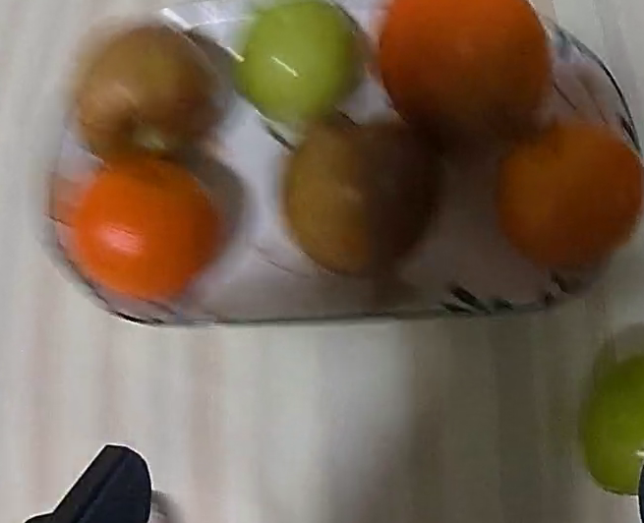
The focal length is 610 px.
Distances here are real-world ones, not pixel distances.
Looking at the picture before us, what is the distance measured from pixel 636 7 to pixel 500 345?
0.223m

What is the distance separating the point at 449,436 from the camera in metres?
0.244

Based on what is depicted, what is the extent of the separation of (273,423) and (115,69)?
16.1 cm

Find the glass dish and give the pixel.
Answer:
[211, 311]

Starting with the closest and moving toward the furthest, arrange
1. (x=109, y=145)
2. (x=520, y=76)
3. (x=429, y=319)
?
(x=520, y=76)
(x=109, y=145)
(x=429, y=319)

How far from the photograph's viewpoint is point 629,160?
0.210 metres

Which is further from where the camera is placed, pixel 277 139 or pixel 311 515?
pixel 277 139

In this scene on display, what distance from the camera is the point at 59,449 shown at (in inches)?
9.91

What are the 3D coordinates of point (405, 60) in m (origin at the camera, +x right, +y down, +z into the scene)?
(0.031, -0.078, 0.224)

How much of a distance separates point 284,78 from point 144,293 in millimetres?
102

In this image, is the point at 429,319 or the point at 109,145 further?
the point at 429,319

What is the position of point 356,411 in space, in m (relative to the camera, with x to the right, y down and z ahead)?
(0.014, 0.063, 0.250)

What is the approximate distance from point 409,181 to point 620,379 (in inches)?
4.46

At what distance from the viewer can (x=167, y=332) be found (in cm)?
26.4

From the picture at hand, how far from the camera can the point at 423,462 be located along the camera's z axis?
242 millimetres

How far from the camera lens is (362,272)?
0.226 m

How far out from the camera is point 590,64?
260mm

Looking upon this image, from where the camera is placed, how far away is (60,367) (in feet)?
0.860
